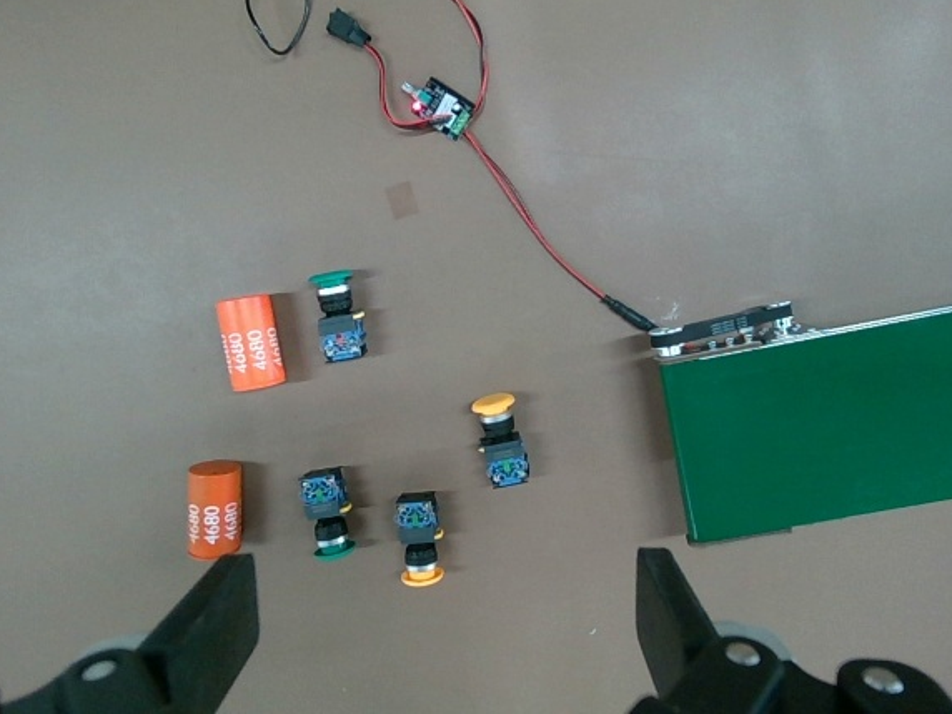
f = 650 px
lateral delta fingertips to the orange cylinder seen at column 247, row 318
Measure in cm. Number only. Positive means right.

-20.1

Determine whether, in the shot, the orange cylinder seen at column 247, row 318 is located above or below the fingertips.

above

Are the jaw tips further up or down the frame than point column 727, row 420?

down

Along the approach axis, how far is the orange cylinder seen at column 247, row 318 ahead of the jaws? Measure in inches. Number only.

15.6

